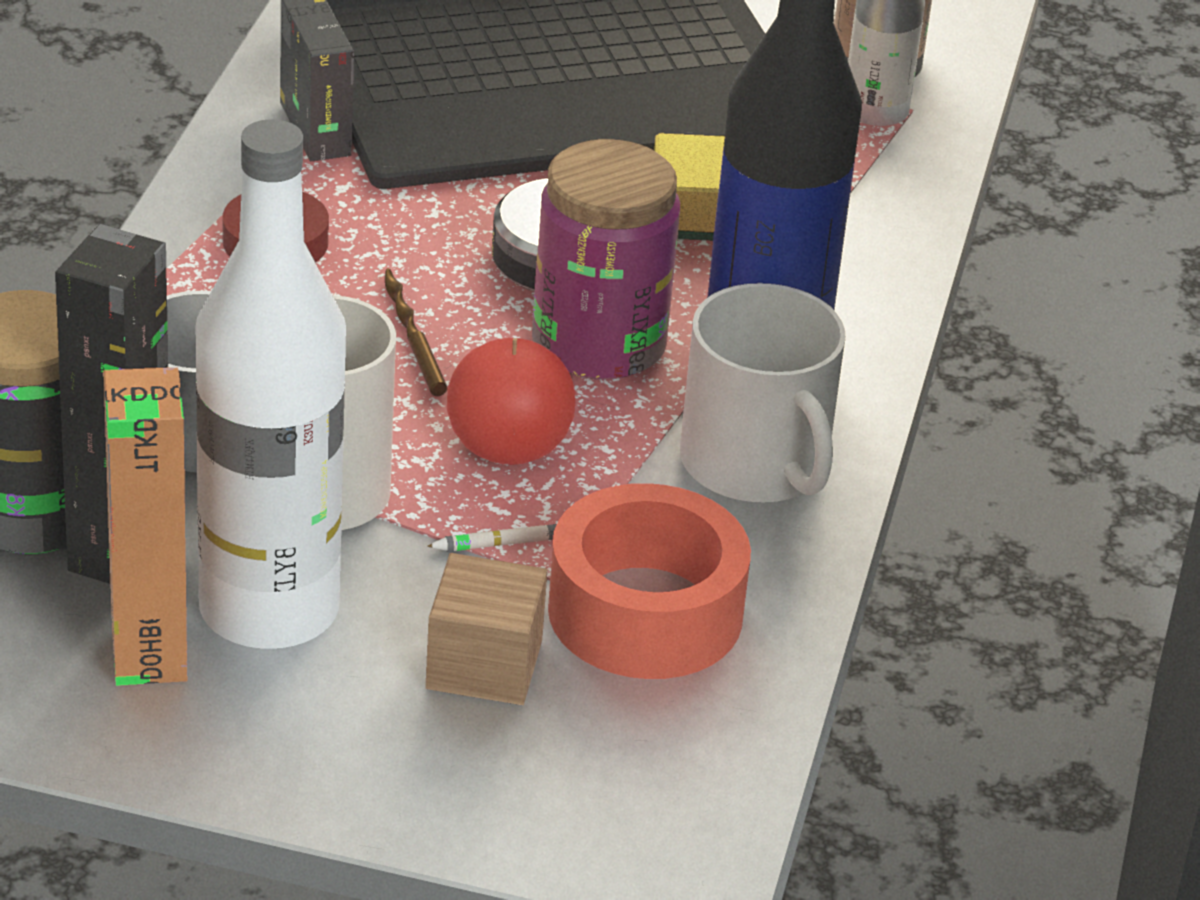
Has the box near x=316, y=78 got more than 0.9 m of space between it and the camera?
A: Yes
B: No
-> A
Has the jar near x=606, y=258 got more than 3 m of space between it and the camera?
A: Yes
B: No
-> B
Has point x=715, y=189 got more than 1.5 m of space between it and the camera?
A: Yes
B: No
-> A
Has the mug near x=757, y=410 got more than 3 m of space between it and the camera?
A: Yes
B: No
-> B
